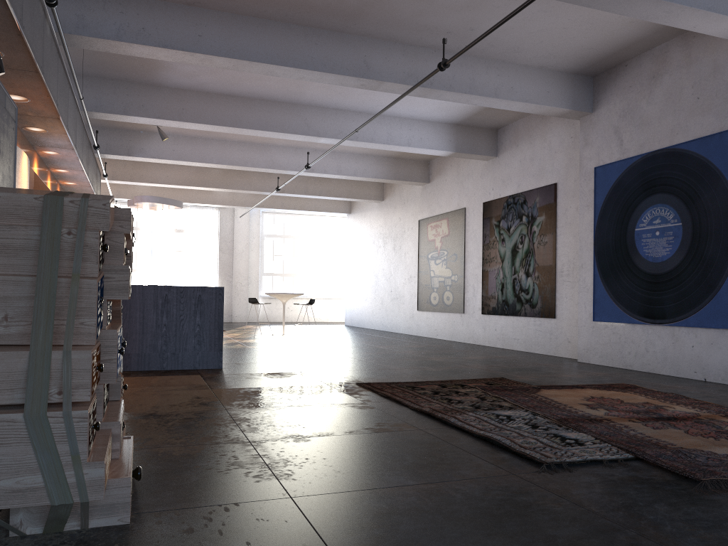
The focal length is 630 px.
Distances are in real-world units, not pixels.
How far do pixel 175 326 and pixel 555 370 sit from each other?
4.57 m

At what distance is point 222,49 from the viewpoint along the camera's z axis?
6.89 meters

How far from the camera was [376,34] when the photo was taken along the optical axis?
24.4 feet

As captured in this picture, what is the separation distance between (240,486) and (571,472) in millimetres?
1598

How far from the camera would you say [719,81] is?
6.82m

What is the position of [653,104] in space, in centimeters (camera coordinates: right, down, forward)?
(321, -222, 769)

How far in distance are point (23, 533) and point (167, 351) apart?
515 centimetres

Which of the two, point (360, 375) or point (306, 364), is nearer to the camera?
point (360, 375)

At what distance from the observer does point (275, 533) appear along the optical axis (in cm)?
226

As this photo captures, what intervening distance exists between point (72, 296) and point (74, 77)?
19.3 feet

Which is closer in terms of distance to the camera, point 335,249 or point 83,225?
point 83,225

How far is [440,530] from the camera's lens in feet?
7.61

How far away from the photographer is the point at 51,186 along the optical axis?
9.75 metres

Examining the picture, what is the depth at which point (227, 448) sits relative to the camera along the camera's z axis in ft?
11.5

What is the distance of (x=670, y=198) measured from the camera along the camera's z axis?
7.39 meters

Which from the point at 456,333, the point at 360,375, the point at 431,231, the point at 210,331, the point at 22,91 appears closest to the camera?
the point at 22,91

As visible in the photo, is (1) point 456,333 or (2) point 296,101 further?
(1) point 456,333

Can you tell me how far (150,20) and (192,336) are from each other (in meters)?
3.44

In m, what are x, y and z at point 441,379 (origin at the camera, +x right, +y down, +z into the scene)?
(0.53, 0.98, 6.64)

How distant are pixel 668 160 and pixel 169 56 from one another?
19.1 ft

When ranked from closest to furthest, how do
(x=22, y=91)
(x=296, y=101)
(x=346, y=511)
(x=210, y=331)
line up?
(x=346, y=511), (x=22, y=91), (x=210, y=331), (x=296, y=101)

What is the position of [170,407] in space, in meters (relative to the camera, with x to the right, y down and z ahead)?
(-1.67, 0.92, 4.76)

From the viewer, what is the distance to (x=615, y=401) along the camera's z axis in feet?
17.1
